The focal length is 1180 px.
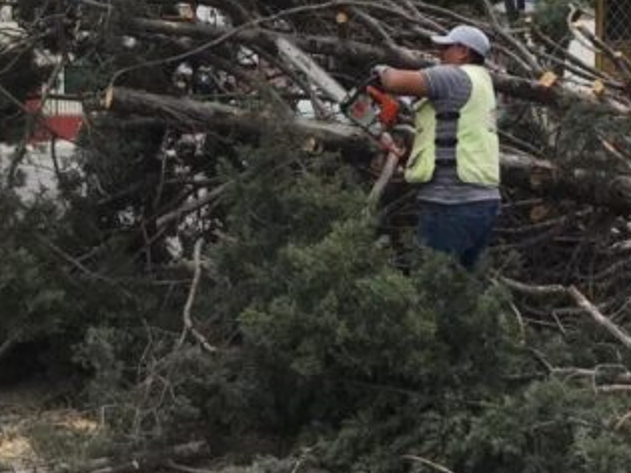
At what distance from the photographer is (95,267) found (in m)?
6.25

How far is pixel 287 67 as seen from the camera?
23.2 feet

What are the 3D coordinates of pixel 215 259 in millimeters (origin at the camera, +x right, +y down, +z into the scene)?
(-485, 108, 5791)

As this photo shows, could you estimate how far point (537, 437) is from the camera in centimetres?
482

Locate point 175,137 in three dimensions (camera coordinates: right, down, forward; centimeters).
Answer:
(-84, -60, 712)

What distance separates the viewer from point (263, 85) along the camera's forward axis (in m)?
6.64

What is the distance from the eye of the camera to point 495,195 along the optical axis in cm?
577

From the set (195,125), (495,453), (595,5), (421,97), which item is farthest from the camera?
(595,5)

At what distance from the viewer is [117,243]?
6.52 m

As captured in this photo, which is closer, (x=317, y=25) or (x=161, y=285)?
(x=161, y=285)

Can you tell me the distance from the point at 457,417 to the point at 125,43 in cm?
333

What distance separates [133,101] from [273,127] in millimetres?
1185

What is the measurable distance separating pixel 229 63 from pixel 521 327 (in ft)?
9.08

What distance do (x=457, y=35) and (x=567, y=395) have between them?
192cm

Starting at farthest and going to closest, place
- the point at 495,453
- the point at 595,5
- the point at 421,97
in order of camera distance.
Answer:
the point at 595,5, the point at 421,97, the point at 495,453

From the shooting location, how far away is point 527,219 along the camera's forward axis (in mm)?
6909

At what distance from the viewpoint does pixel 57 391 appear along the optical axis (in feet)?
20.7

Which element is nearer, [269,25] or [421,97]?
[421,97]

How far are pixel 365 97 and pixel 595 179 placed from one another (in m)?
1.42

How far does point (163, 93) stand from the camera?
7.27m

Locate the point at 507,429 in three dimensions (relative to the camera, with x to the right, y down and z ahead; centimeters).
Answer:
(77, 77, 478)

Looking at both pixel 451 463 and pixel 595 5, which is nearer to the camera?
pixel 451 463

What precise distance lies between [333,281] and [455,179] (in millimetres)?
1126
